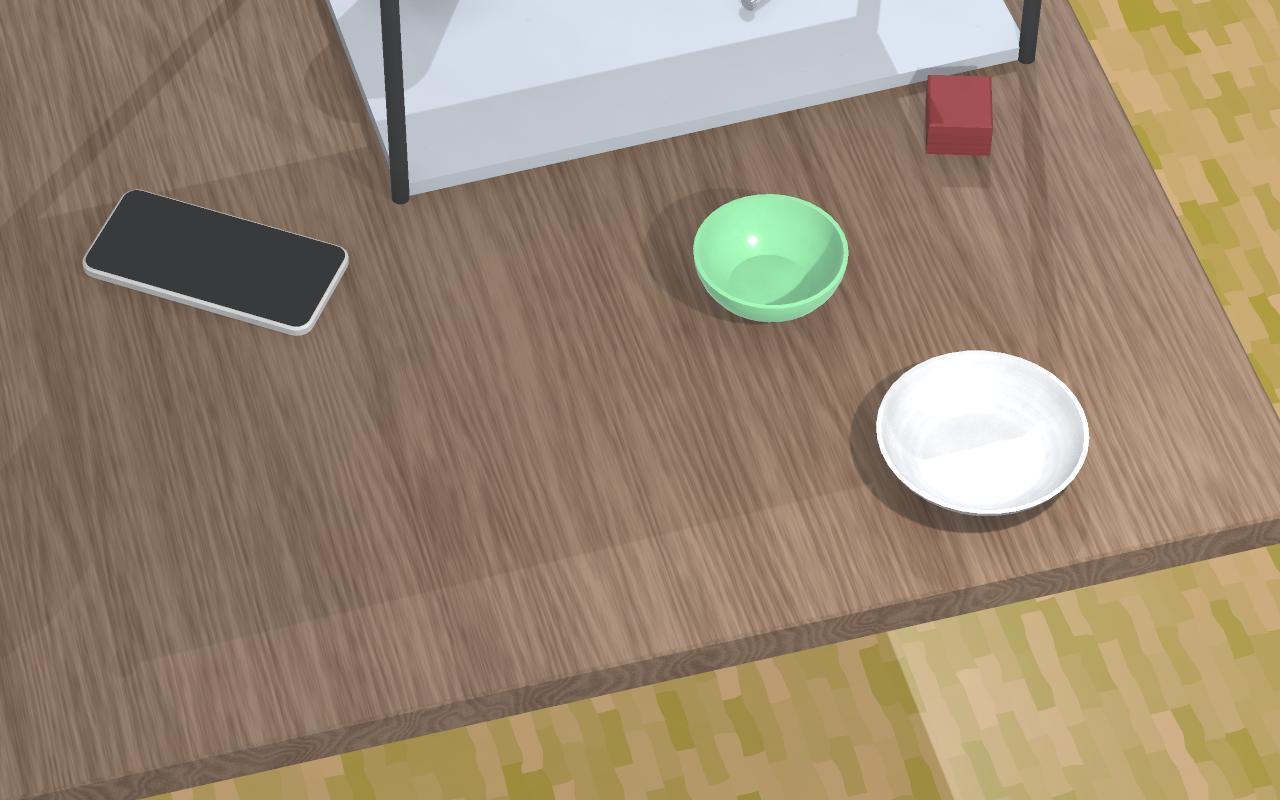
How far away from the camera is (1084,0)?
140.29 inches

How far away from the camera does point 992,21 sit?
104.90 inches

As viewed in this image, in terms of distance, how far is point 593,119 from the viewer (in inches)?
102.45

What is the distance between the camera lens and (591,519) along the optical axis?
2399 millimetres

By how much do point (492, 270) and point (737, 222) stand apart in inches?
6.30

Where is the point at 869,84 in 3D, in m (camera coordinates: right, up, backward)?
(0.153, 0.210, -2.630)

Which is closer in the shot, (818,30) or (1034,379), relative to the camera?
(1034,379)

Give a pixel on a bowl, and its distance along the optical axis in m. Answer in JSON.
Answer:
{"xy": [982, 432], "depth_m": 2.441}

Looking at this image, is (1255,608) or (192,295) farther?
(1255,608)

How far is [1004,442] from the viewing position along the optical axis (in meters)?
2.44

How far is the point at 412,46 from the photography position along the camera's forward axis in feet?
8.68

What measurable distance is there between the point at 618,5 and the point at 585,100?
0.09 metres

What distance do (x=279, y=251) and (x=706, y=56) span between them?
32.7cm

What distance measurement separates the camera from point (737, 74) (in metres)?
2.63

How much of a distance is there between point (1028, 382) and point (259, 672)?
0.51 metres

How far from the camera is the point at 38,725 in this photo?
2.30m

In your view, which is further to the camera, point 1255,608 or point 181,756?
point 1255,608

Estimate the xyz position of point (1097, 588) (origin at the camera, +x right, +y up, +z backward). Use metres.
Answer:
(0.363, -0.150, -3.131)
